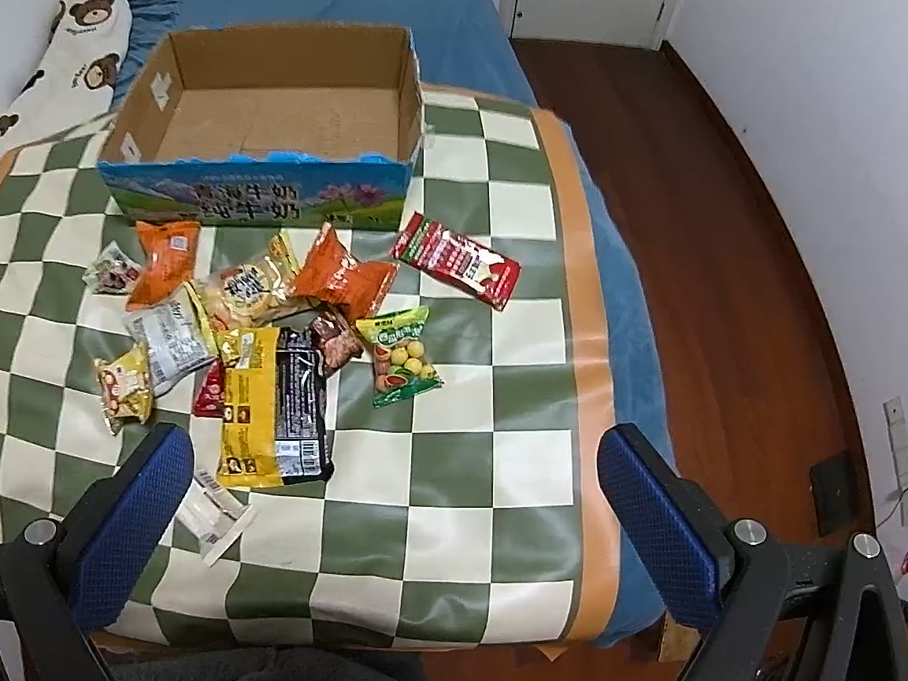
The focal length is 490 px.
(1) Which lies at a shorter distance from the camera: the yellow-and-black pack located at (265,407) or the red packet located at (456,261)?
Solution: the yellow-and-black pack
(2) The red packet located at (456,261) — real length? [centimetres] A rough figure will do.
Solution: 14 centimetres
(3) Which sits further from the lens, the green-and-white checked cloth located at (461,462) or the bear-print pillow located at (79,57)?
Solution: the bear-print pillow
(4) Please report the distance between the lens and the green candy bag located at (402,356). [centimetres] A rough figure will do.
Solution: 50 centimetres
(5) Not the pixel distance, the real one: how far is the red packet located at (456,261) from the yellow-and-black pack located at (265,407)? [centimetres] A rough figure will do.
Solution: 26 centimetres
